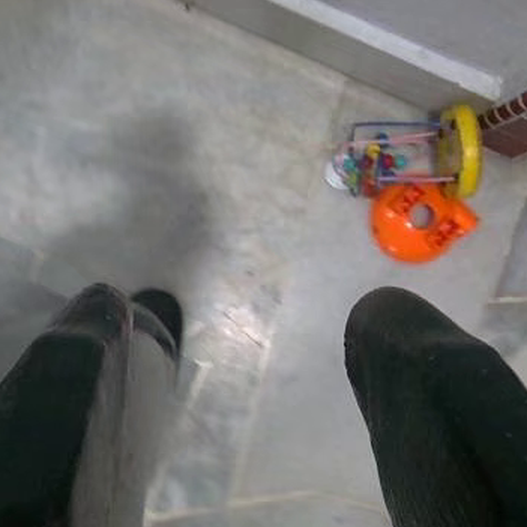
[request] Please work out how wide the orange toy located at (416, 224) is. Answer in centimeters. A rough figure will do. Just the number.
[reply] 8
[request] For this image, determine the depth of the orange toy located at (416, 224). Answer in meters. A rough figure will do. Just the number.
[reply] 0.61
